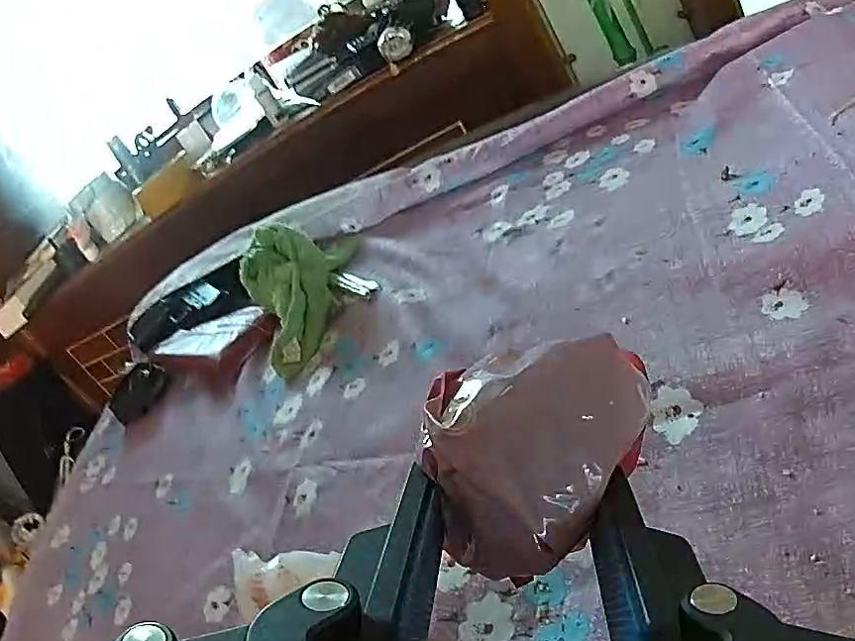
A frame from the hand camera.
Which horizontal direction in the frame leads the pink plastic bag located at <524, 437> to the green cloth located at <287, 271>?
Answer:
left
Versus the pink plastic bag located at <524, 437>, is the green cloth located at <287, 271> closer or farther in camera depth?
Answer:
farther
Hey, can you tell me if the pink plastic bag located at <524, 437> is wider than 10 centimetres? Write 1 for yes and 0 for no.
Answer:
0
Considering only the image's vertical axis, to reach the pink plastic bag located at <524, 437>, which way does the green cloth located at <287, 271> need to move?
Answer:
down
